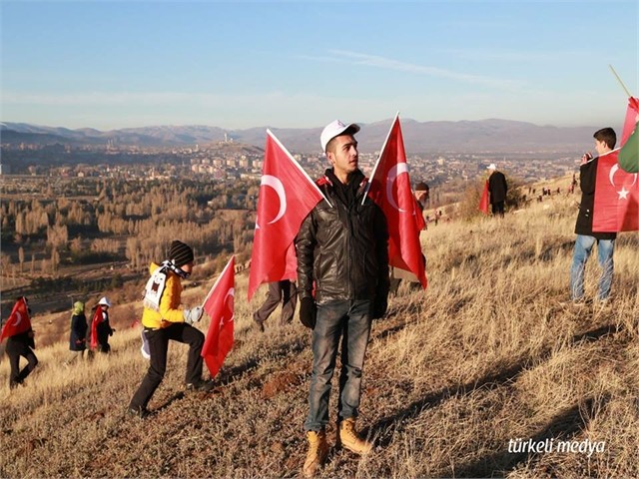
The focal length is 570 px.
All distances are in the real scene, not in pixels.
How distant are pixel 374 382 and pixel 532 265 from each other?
4.61m

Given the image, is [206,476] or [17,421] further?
[17,421]

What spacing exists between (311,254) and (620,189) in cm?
444

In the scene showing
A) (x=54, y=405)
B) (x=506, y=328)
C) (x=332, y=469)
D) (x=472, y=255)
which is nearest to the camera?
(x=332, y=469)

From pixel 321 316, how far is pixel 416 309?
3843 mm

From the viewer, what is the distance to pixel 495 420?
4.40 m

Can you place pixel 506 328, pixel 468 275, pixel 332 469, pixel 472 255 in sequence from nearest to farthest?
pixel 332 469 < pixel 506 328 < pixel 468 275 < pixel 472 255

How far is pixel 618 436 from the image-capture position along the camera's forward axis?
398 cm

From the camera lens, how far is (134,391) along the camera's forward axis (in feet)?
22.5

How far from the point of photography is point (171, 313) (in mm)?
5707

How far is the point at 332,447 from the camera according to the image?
4.20 metres

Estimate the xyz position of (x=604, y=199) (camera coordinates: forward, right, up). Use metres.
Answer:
(6.54, 3.28, 0.47)

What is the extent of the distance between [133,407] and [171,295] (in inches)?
47.8

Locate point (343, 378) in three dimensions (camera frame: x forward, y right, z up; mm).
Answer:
(4055, 175, -995)

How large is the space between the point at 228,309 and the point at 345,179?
2.98 meters

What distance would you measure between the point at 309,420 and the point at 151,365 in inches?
101

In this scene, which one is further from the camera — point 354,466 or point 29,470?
point 29,470

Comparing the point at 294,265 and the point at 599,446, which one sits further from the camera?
the point at 294,265

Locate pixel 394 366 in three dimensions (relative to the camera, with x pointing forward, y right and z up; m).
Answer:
(5.70, 0.76, -1.28)

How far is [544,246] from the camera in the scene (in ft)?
37.0

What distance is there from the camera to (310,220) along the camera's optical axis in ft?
12.6

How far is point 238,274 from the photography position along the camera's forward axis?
97.9 feet

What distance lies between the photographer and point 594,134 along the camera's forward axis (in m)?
6.48
